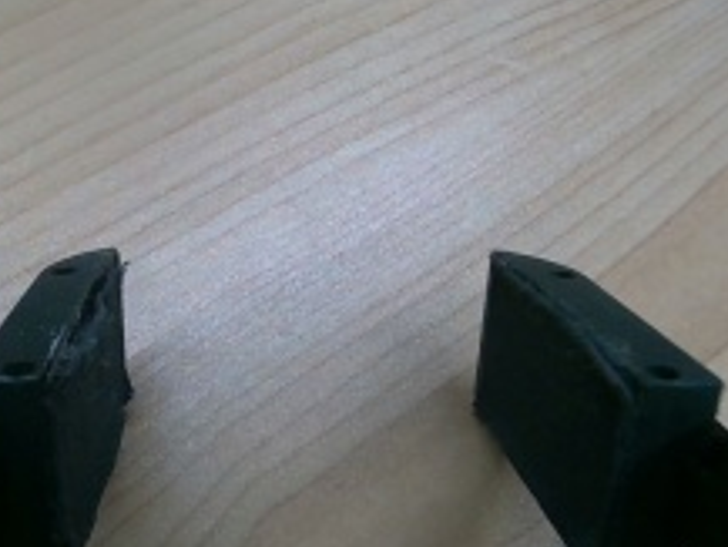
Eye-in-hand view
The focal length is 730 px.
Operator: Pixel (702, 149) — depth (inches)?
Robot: About 5.8 in.
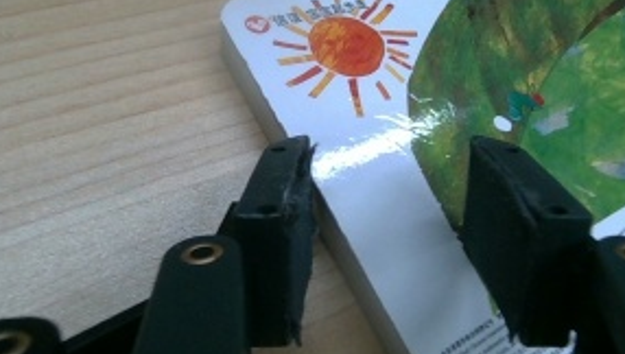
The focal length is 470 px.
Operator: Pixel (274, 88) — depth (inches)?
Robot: About 4.2 in.
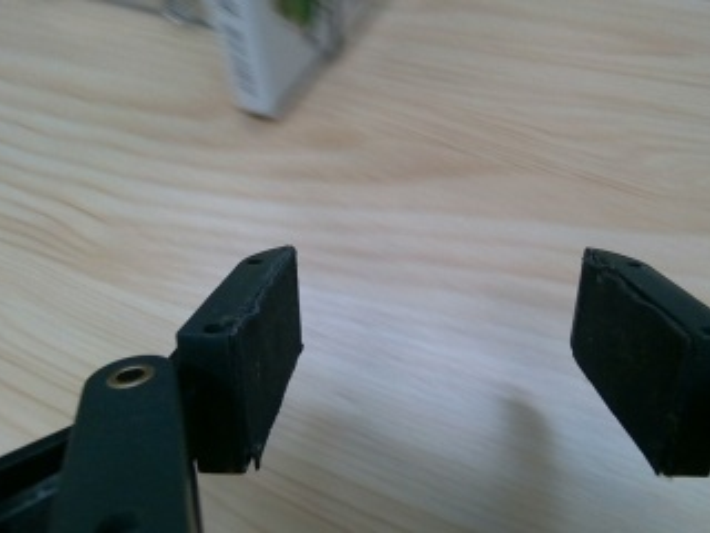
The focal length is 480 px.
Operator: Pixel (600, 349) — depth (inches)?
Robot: About 3.5 in.
